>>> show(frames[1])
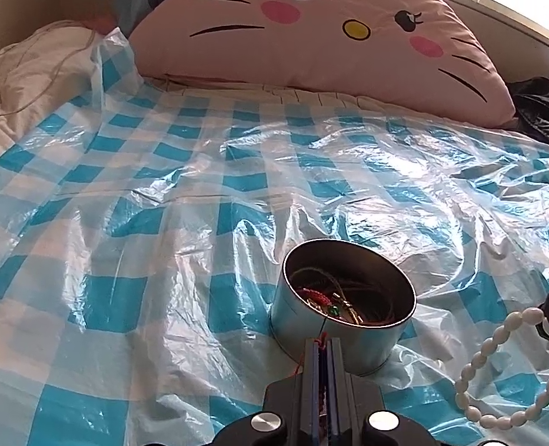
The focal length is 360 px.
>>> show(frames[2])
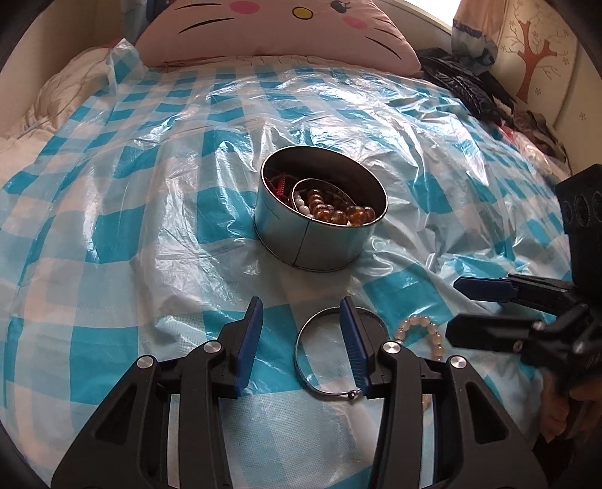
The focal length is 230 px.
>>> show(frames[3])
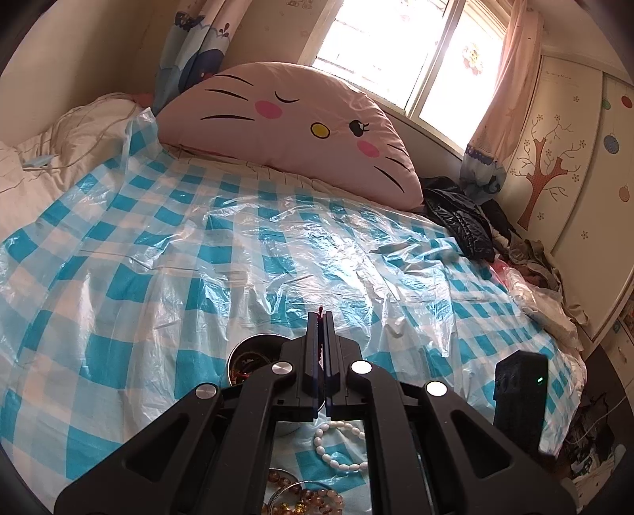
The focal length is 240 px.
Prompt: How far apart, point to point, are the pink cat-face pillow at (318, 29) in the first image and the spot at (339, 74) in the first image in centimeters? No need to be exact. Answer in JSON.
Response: {"value_cm": 13}

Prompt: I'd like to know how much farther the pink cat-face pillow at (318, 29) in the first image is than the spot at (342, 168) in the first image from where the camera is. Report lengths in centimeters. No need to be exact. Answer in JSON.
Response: {"value_cm": 27}

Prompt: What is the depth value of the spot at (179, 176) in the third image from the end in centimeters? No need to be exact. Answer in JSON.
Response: {"value_cm": 45}

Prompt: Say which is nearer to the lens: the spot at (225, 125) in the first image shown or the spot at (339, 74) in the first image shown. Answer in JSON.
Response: {"value": "spot at (225, 125) in the first image shown"}

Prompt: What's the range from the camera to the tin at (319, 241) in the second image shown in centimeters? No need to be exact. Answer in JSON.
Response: {"value_cm": 15}

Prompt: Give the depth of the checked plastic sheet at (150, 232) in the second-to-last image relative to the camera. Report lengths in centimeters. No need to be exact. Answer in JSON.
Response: {"value_cm": 15}

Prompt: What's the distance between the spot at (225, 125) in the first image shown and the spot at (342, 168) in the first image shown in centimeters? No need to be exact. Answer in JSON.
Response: {"value_cm": 26}

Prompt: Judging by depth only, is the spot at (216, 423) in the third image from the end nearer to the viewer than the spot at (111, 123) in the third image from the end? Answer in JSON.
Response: {"value": true}

